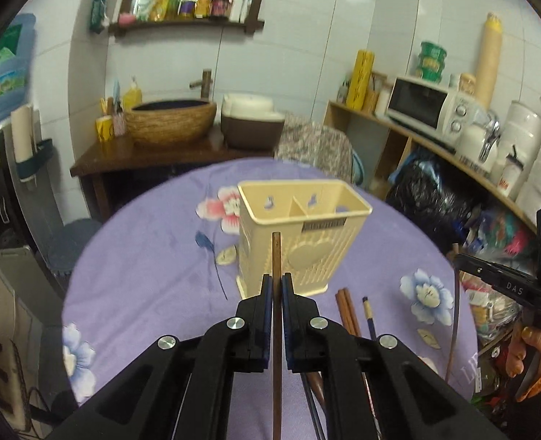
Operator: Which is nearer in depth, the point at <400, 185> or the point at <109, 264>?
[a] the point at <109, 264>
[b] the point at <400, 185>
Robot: a
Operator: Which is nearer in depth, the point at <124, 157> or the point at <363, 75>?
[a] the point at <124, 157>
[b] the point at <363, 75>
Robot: a
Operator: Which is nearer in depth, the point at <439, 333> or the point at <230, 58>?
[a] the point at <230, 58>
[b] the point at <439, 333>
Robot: b
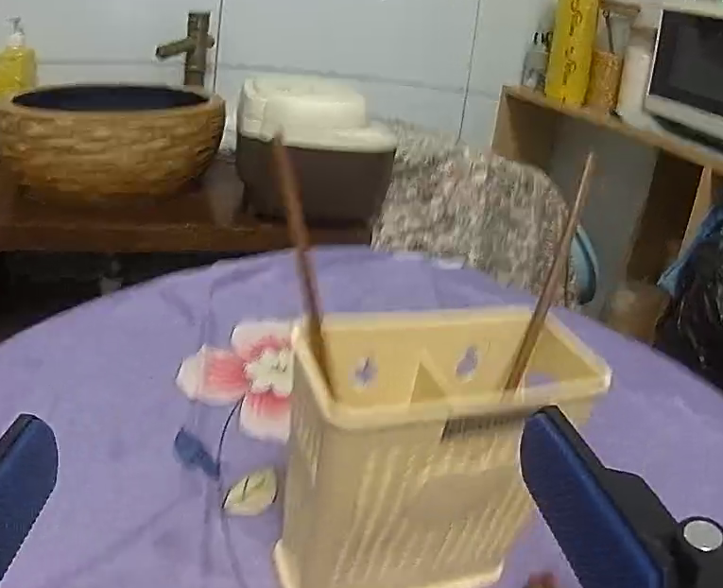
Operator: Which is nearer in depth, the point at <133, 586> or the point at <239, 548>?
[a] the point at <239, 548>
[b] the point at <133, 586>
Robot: b
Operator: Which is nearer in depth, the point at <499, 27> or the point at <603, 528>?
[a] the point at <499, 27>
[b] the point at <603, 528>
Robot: b
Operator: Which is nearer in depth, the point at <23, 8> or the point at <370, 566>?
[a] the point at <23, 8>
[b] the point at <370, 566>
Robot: b
